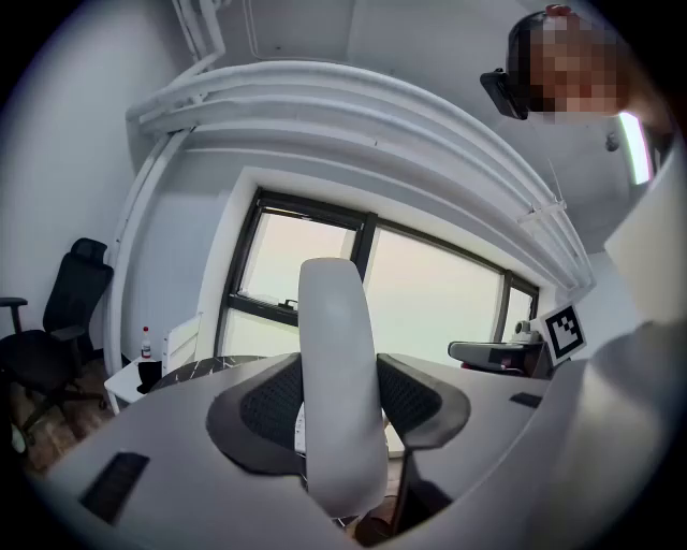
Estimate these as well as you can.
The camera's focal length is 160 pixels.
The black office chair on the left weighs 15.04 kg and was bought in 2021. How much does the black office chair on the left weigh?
The black office chair on the left weighs 15.04 kg.
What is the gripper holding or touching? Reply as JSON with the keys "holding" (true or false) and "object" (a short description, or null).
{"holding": true, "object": "long, smooth white object with rounded ends"}
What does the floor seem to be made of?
Wood or wood-look flooring
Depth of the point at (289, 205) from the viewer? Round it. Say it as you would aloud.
one hundred fifteen centimetres
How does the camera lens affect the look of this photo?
The wide fisheye lens makes straight lines look curved and leaves the corners dark.
